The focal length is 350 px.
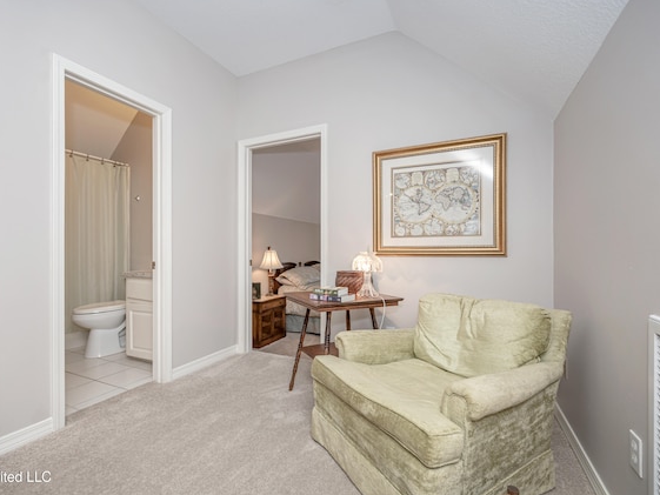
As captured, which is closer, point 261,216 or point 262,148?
point 262,148

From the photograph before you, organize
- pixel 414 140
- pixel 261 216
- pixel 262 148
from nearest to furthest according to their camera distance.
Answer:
pixel 414 140
pixel 262 148
pixel 261 216

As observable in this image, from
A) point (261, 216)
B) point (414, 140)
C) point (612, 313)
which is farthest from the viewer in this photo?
point (261, 216)

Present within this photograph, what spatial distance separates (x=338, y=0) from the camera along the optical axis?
91.0 inches

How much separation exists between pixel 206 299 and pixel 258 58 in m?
2.12

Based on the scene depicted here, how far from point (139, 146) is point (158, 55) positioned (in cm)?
164

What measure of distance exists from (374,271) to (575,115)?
1430 mm

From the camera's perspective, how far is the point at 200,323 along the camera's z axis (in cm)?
285

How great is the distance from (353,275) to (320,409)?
3.39ft

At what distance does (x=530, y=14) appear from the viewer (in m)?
1.47

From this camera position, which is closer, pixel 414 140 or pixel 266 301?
pixel 414 140

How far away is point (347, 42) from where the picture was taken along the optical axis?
2790 millimetres

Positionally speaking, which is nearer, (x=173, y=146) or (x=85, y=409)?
(x=85, y=409)

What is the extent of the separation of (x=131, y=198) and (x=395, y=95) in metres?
3.16

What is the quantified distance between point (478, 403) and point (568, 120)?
62.9 inches

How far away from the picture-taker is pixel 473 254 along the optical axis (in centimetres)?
236

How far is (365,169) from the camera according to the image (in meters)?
2.73

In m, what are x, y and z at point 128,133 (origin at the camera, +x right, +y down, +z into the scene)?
(-2.28, -1.29, 3.88)

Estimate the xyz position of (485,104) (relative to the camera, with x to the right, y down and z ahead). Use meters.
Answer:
(1.04, -0.96, 2.33)

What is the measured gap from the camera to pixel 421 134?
2.53 metres

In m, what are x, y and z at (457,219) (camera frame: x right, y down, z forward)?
(0.88, -0.19, 2.40)

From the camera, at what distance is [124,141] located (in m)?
3.94

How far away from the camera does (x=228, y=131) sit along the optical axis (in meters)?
3.17
